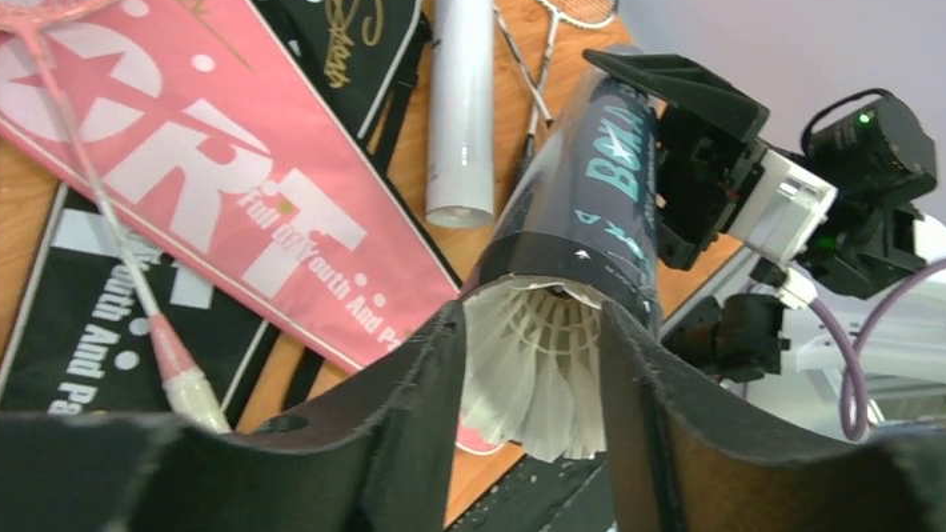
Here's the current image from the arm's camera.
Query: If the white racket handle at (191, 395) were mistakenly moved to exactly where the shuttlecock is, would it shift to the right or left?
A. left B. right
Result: B
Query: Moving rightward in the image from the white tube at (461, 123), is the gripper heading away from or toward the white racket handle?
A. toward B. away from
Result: B
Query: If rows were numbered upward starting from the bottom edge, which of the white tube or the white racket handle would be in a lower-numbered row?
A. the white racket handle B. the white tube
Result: A
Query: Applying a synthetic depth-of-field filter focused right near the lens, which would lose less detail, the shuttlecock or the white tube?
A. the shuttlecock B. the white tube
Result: A
